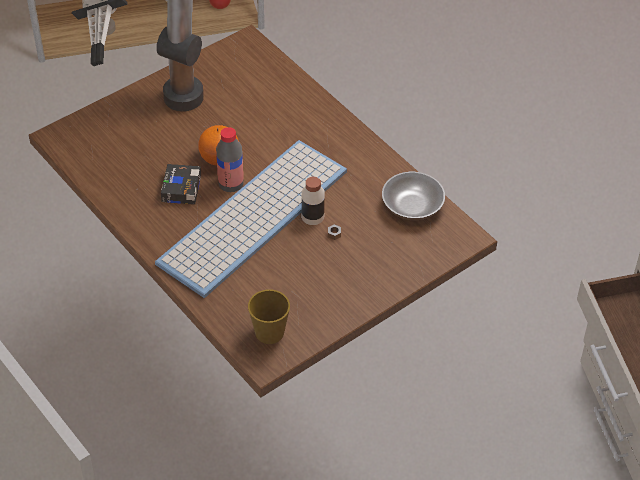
So how far is the cup at x=269, y=315 from the bottle at x=313, y=201? (Unit: m)

0.3 m.

Depth of the cup from the viewer? (Unit: m)

2.7 m.

What depth would a depth sensor at the camera report for the bottle at x=313, y=201? (Unit: m)

2.8 m.

